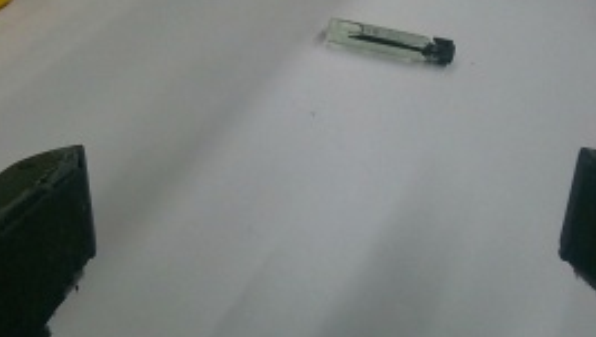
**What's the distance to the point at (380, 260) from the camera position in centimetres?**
15.7

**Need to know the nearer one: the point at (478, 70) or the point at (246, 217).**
point at (246, 217)

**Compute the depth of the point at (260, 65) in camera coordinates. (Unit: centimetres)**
19.4

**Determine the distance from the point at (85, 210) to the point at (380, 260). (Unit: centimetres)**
9.8

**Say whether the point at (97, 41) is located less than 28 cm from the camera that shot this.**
yes

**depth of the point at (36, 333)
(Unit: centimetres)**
7.4

